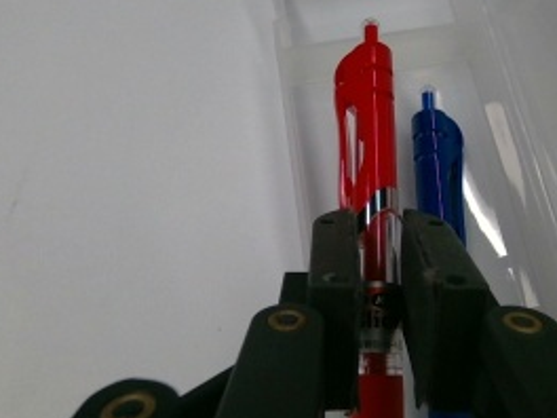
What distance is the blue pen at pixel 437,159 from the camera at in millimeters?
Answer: 143 millimetres
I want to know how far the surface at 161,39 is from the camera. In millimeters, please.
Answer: 186 millimetres
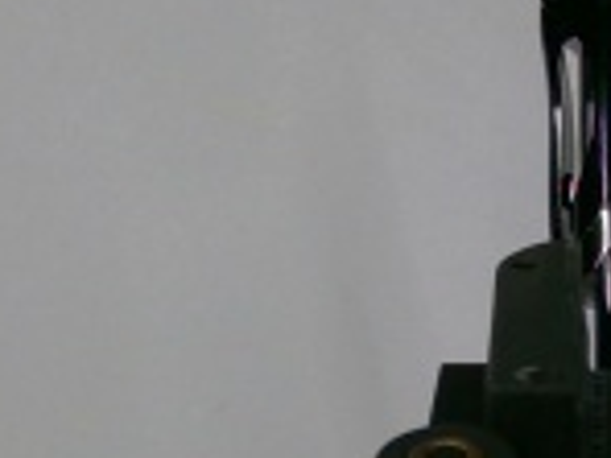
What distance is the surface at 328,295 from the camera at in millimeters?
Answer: 216 millimetres
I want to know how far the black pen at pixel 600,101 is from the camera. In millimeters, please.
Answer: 93 millimetres
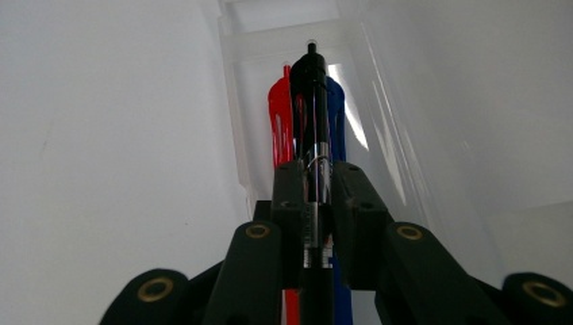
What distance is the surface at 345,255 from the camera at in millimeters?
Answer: 77 millimetres
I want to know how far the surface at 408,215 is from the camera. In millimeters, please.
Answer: 140 millimetres
